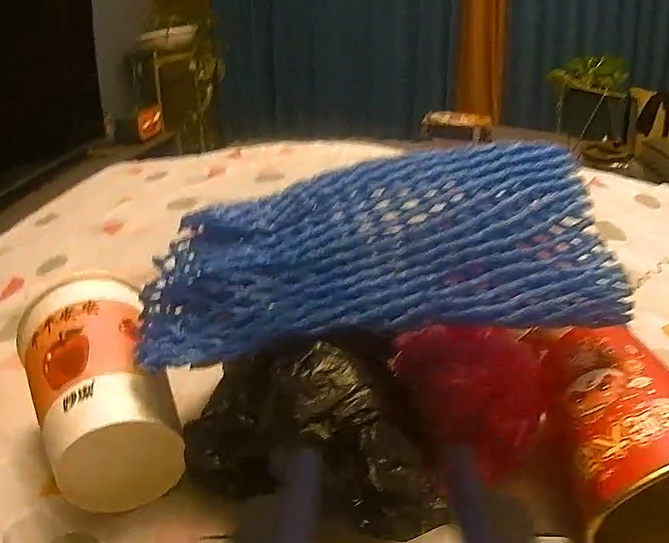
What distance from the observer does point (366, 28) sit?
113.01 inches

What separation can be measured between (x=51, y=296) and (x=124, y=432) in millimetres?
76

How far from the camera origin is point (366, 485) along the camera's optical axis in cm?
11.1

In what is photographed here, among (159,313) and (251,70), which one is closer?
(159,313)

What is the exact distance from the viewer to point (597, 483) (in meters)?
0.114

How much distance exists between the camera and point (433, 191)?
0.159 metres

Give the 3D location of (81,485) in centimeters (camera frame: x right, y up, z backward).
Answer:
(-9.1, -7.1, -14.0)

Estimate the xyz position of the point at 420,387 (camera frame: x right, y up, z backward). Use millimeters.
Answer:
(28, -38, -152)

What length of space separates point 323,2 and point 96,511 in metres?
3.272

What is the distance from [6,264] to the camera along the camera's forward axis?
38.3 centimetres

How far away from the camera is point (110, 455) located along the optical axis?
0.141 meters

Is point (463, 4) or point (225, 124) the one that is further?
point (225, 124)

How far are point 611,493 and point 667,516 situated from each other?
2.21 inches

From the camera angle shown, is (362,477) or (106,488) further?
(106,488)

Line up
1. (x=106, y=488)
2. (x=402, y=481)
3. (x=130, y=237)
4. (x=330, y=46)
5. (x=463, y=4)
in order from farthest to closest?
(x=330, y=46)
(x=463, y=4)
(x=130, y=237)
(x=106, y=488)
(x=402, y=481)

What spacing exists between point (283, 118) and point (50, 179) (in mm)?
1924

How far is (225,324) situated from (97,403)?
5.1 centimetres

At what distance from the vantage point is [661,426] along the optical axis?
4.46 inches

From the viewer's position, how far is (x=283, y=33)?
9.762ft

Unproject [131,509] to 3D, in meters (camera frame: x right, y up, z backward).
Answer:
(-0.082, -0.089, -0.160)

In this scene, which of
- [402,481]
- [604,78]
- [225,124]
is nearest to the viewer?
[402,481]

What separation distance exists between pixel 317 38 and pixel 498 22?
3.820 ft

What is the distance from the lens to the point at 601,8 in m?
2.452
